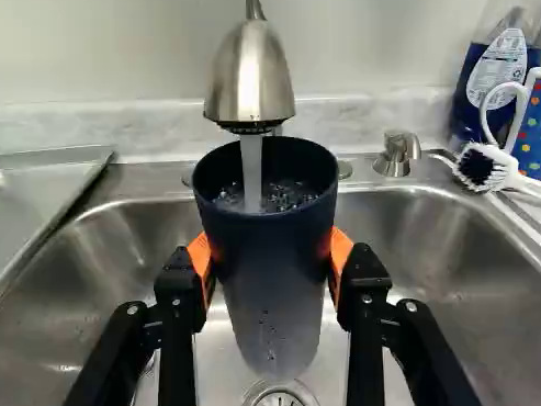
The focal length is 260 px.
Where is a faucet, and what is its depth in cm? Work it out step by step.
Position in the image: (402, 144)
Endpoints: (391, 175), (407, 132)
Size in pixels = √((407 - 391)² + (175 - 132)²) = 46 px
Actual size ≈ 6.5 cm
Depth = focal length · actual size / size in pixels = 260 · 6.5 / 46 = 36.7 cm
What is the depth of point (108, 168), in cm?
43.9
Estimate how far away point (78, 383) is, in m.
0.090
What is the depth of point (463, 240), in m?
0.344
